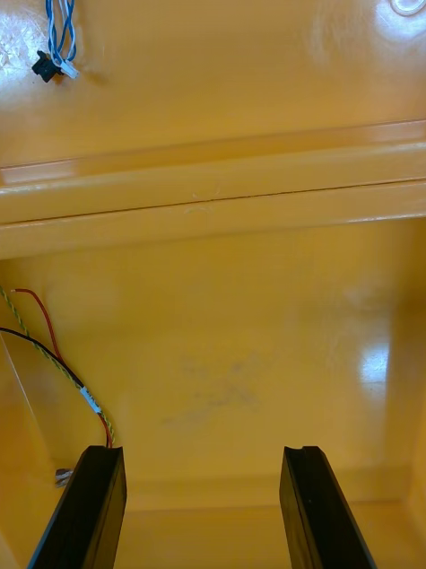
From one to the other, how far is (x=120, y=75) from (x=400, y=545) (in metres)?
0.390

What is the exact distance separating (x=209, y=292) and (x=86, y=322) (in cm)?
8.7

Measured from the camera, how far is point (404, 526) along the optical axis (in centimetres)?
29.5

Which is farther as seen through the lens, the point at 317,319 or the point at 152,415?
the point at 152,415

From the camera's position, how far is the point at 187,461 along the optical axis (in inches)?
11.50

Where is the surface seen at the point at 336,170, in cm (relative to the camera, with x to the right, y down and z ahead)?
(4.8, -4.4, 13.7)

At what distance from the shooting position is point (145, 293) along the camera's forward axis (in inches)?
9.06

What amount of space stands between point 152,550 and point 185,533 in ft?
0.100

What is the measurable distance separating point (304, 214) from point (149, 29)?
12.2 centimetres

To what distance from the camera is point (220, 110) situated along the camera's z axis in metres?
0.187

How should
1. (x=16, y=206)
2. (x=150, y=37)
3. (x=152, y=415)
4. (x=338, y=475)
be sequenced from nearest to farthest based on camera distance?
1. (x=16, y=206)
2. (x=150, y=37)
3. (x=152, y=415)
4. (x=338, y=475)

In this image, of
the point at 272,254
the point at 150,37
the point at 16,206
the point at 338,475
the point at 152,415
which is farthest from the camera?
the point at 338,475

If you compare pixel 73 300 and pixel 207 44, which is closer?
pixel 207 44

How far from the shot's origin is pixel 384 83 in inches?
7.17

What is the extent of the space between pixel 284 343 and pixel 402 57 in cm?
17.4

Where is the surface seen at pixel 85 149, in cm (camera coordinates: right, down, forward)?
(-7.1, -7.5, 19.4)

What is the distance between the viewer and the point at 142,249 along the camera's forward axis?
21.8cm

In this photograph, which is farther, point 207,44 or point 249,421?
point 249,421

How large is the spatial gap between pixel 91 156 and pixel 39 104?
1.43 inches

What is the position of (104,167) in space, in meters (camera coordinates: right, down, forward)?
(-0.049, -0.053, 0.159)

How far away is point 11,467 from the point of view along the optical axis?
24.5 cm

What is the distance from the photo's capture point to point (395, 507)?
307mm

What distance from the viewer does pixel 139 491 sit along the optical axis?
307mm
